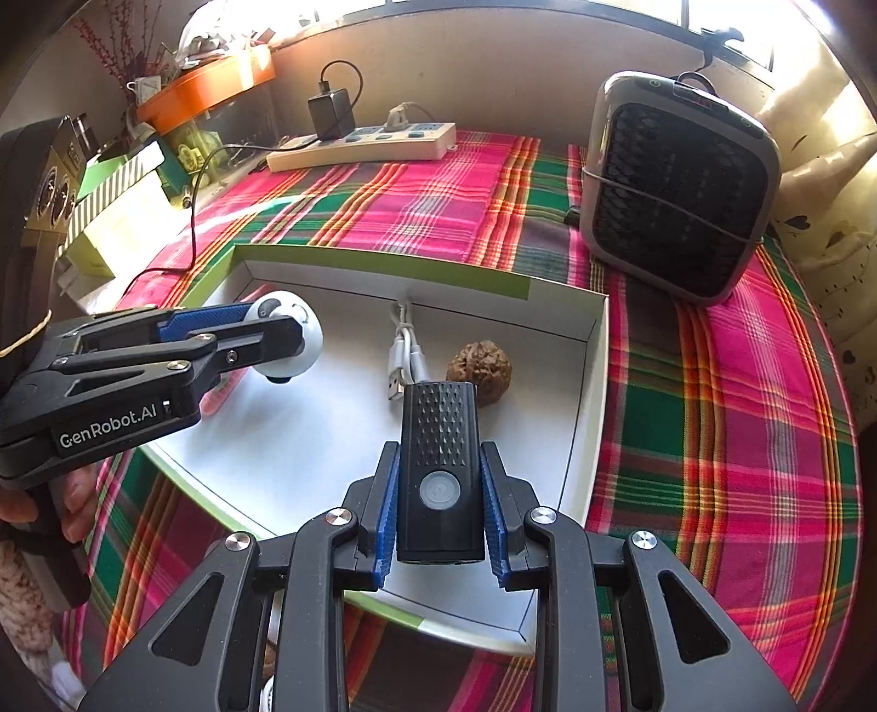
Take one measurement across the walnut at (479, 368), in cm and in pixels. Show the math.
Actual size ≈ 2.5 cm
Edge pixels: (460, 352), (505, 390)
Size in the image = √((505 - 460)² + (390 - 352)²) = 59 px
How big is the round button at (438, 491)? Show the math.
Actual size ≈ 1.3 cm
Edge pixels: (425, 505), (454, 476)
Size in the image = √((454 - 425)² + (505 - 476)²) = 41 px
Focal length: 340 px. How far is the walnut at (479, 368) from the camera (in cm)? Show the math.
Depth = focal length × actual size / size in the image = 340 × 2.5 / 59 = 14.4 cm
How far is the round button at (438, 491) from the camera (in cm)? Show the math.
Depth = focal length × actual size / size in the image = 340 × 1.3 / 41 = 10.8 cm
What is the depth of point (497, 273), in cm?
15.1
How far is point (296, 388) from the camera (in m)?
0.166
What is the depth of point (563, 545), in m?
0.066
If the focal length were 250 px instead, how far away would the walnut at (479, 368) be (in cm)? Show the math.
Depth = focal length × actual size / size in the image = 250 × 2.5 / 59 = 10.6 cm
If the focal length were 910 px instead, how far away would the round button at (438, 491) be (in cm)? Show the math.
Depth = focal length × actual size / size in the image = 910 × 1.3 / 41 = 28.9 cm
